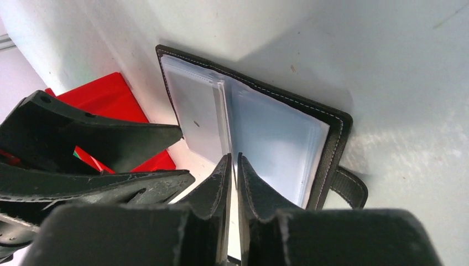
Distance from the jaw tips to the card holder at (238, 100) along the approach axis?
1.4 inches
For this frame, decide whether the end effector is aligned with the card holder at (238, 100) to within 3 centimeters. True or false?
true
